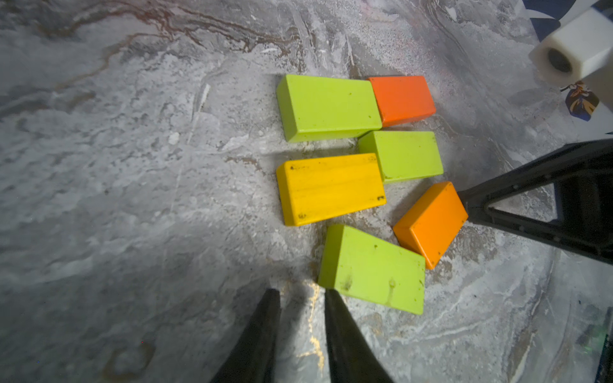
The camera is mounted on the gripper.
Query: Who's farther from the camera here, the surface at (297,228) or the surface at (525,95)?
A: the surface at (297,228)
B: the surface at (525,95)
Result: B: the surface at (525,95)
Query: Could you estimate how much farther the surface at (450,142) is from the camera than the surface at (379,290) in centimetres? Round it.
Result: 7 centimetres
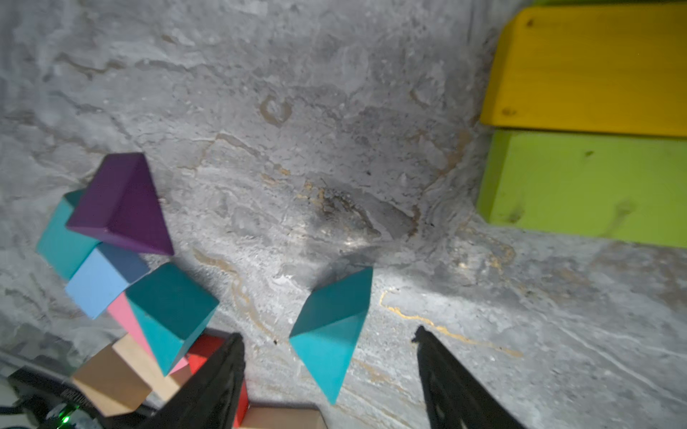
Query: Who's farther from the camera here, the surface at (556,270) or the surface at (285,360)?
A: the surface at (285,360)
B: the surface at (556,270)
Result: A: the surface at (285,360)
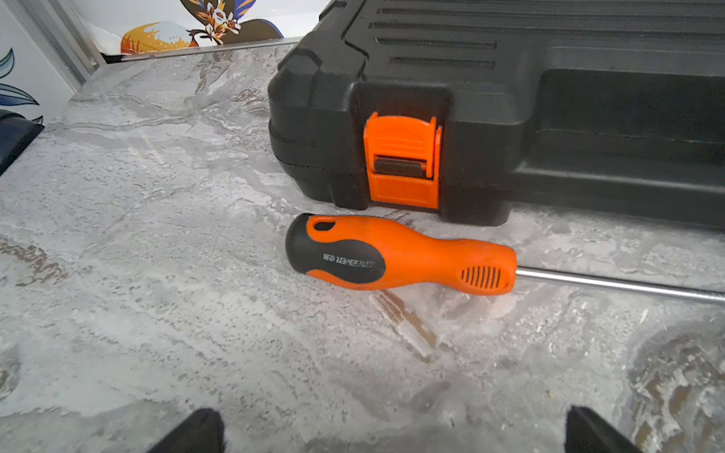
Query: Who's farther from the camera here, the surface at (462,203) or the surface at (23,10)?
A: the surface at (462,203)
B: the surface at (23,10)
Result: B: the surface at (23,10)
